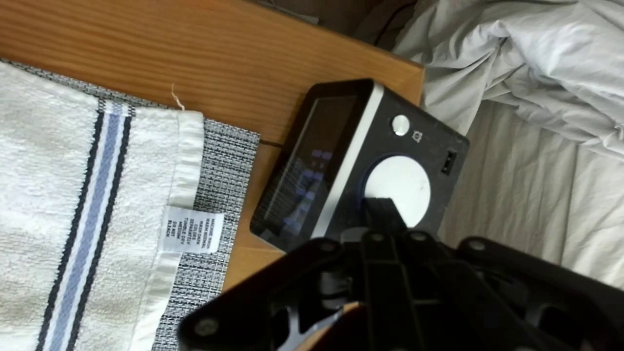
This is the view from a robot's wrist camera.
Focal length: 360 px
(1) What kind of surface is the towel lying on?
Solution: a wooden tabletop with a woven mat
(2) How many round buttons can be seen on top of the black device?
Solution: There are two round buttons.
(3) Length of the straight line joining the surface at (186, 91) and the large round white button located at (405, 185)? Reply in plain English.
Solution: 13.0cm or so.
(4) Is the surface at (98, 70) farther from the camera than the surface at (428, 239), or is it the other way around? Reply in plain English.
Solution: The surface at (98, 70).
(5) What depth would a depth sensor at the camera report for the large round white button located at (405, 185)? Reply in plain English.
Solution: The depth is 17.5cm.
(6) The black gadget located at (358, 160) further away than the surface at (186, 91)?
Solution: No.
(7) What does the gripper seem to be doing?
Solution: pressing a button on a device
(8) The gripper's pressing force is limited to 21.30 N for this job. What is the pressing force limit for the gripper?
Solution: 21.30 N
